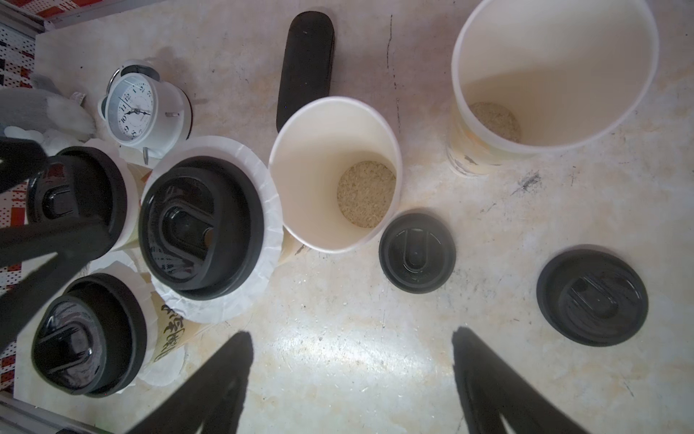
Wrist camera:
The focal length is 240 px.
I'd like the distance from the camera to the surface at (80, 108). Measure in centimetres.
Depth: 44.3 centimetres.
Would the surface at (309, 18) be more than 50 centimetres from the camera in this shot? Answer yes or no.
no
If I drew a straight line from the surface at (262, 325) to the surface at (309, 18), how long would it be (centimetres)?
Roughly 39.6 centimetres.
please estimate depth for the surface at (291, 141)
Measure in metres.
0.171 metres or so.
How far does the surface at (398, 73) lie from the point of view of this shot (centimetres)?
Roughly 31.4 centimetres from the viewpoint.
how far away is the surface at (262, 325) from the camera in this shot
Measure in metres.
Roughly 0.353 metres from the viewpoint.
